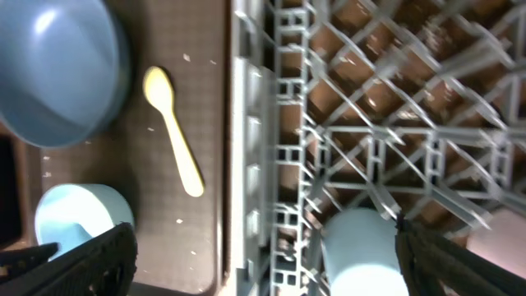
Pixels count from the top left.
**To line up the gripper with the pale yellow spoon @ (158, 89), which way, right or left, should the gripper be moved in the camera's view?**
left

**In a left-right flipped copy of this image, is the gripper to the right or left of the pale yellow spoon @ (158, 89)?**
left

